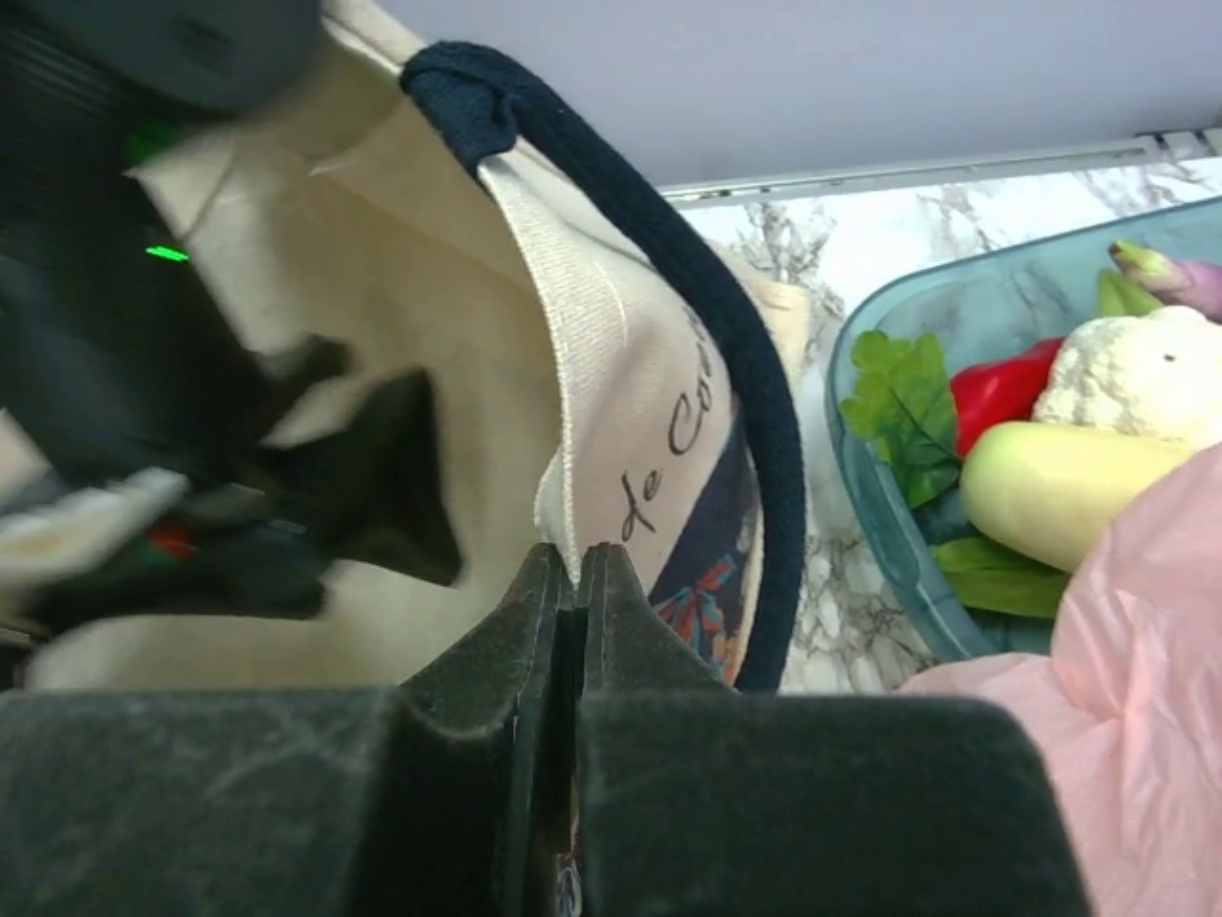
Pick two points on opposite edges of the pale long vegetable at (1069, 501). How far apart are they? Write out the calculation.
Physical span ≈ 6.5 cm
Endpoints: (1057, 567), (1084, 429)
Apparent span = √((1084 − 1057)² + (567 − 429)²) = 141 px
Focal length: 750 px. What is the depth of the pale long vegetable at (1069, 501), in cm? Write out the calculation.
Depth = focal length × physical span ÷ apparent span = 750 × 6.5 ÷ 141 = 34.6 cm
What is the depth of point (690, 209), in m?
0.564
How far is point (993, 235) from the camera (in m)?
0.524
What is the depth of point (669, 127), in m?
0.573
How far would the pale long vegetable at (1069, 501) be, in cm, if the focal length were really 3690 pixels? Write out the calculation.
Depth = focal length × physical span ÷ apparent span = 3690 × 6.5 ÷ 141 = 170.1 cm
